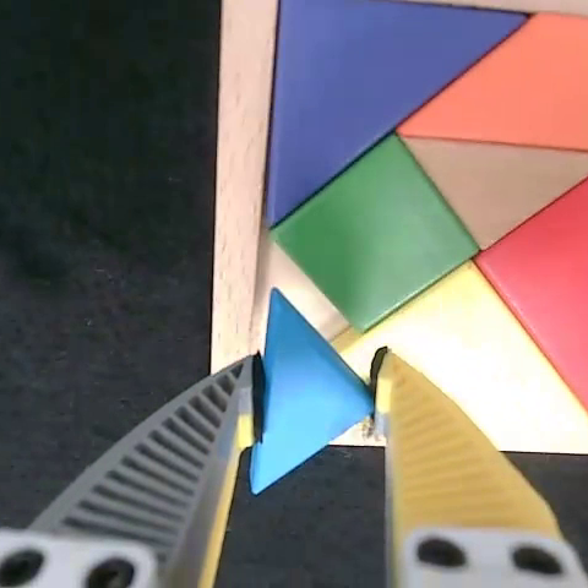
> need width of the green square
Side to side, the width of the green square is about 1.4 inches.
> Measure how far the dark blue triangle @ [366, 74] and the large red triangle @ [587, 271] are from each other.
The Euclidean distance from the dark blue triangle @ [366, 74] to the large red triangle @ [587, 271] measures 2.9 inches.
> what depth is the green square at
The distance from the camera to the green square is 5.1 inches.
